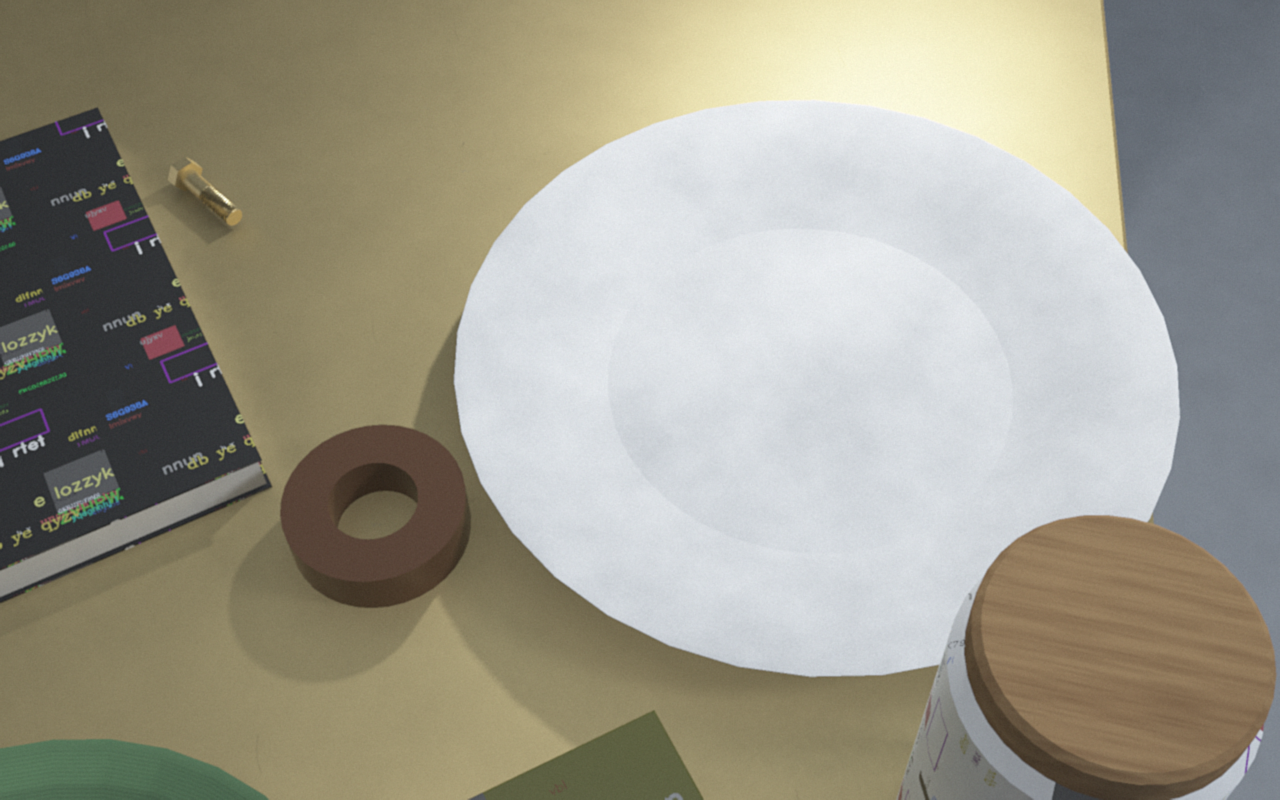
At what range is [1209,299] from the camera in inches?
63.95

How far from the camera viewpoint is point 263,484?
0.57 metres

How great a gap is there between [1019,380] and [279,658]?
0.960 feet

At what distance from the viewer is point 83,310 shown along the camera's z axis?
595mm

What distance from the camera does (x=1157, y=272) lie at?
1648mm

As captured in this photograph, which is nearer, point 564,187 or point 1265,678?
point 1265,678

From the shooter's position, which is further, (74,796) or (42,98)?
(42,98)

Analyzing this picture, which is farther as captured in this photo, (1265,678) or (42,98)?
(42,98)

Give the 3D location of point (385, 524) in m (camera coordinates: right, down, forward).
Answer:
(-0.093, 0.045, 0.558)

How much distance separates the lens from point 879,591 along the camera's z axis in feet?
1.73

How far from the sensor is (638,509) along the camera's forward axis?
0.55 metres

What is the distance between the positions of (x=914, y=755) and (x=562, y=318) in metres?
0.24

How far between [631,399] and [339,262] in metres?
0.14

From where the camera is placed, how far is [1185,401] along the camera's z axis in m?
1.55

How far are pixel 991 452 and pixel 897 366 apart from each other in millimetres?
51

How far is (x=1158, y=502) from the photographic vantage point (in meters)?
1.48

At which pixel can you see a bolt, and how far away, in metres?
[202, 189], 0.645 metres

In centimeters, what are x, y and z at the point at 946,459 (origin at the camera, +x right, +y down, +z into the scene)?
(11.4, 2.2, 56.6)
